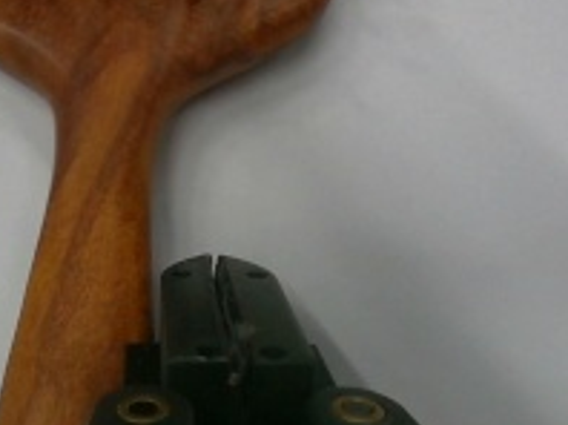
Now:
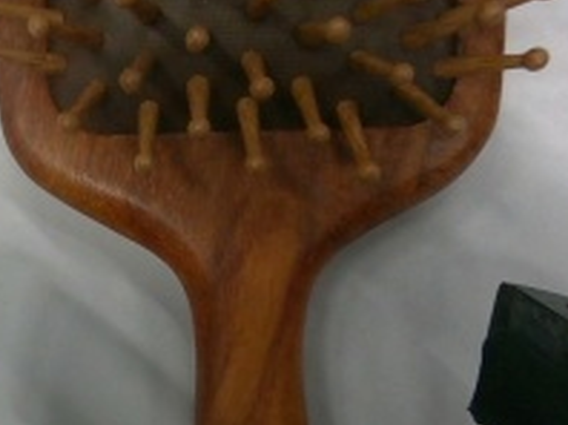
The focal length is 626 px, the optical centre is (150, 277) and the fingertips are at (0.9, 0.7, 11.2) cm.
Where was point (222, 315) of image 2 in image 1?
[74, 116]
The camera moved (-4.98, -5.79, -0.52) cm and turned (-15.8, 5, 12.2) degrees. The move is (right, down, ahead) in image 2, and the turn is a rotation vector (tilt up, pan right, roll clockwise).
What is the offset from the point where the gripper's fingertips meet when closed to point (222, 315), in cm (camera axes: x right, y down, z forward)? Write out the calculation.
Same point in image 1: (74, 116)
Lens distortion: small
Without the rotation = (74, 116) rotated by (15.8, -5, -12.2) degrees = (-51, -61)
Disparity in y = -61 − 315 = -376 px
Pixels from centre = -61 − 277 = -338 px
Depth = (focal length × move down − pixels from centre × move ahead) / disparity = (626 × (-5.79) − (-338) × (-0.52)) / (-376) = (-3624.54 − 175.76) / (-376) = -3800.3 / (-376) = 10.1 cm
Right of the camera = (x − centre x) × depth / focal length = (222 − 150) × 10.1 / 626 = 1.2 cm
Down from the camera = (y − centre y) × depth / focal length = (315 − 277) × 10.1 / 626 = 0.6 cm
From the fingertips = (right, down, depth) − fingertips = (1.2, 0.6, 10.1) − (0.9, 0.7, 11.2) = (0.3, -0.1, -1.1) cm
Would the fingertips close on that exact spot? yes
